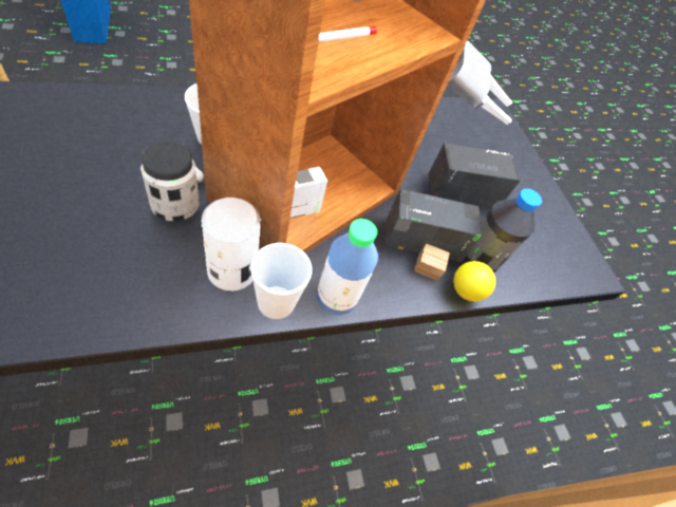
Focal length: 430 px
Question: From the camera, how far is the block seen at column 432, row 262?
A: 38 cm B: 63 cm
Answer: B

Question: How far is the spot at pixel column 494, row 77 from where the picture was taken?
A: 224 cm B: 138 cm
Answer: A

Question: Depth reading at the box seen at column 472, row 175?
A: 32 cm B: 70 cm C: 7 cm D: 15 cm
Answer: B

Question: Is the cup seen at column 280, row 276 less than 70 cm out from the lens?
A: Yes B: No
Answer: A

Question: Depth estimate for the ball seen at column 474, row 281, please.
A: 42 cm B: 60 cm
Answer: B

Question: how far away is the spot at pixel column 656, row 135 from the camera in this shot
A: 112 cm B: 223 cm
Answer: B

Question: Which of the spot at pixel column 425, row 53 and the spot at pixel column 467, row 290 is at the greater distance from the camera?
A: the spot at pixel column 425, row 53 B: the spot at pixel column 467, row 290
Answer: B

